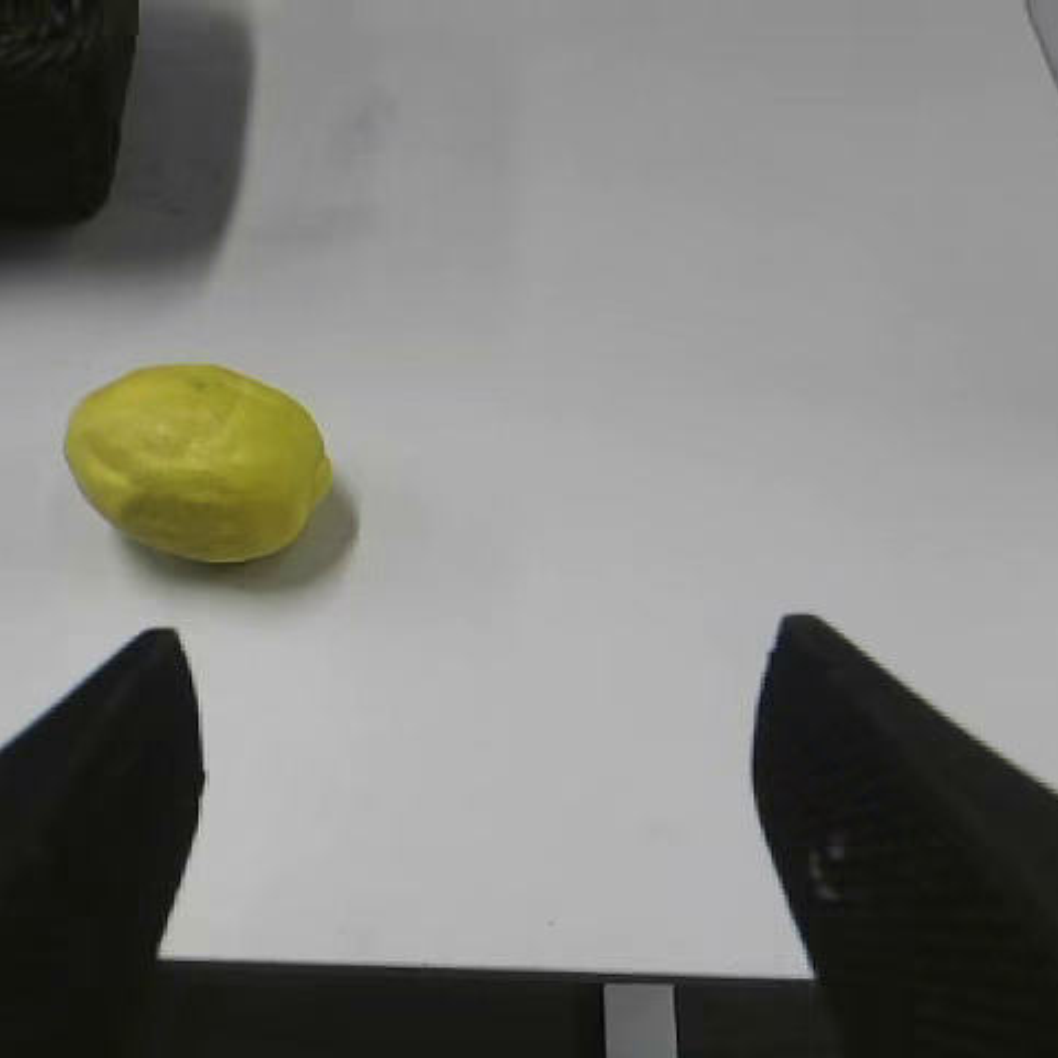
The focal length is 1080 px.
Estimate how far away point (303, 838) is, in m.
0.330
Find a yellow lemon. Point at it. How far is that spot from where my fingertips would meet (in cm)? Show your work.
Where the fingertips would meet: at (486, 715), depth ≈ 12.1 cm
Yellow lemon: at (199, 461), depth ≈ 34.6 cm
Ahead = object depth - fingertip depth = 34.6 - 12.1 = 22.5 cm
Right of the fingertips ≈ -9.4 cm
Down from the fingertips ≈ -3.4 cm
Distance = sqrt(ahead^2 + right^2 + down^2) = sqrt(22.5^2 + (-9.4)^2 + (-3.4)^2) = 24.6 cm
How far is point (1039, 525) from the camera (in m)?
0.404
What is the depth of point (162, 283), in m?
0.470
